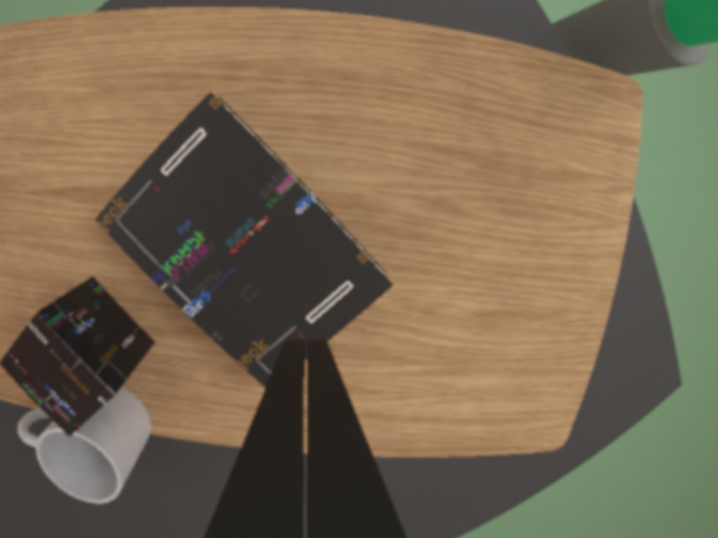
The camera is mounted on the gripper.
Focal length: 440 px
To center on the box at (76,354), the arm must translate left.
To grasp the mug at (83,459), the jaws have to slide left.
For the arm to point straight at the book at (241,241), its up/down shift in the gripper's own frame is 8 millimetres up.
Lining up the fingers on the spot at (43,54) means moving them 218 millimetres to the left and 161 millimetres up.
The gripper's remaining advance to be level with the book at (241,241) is 156 millimetres.
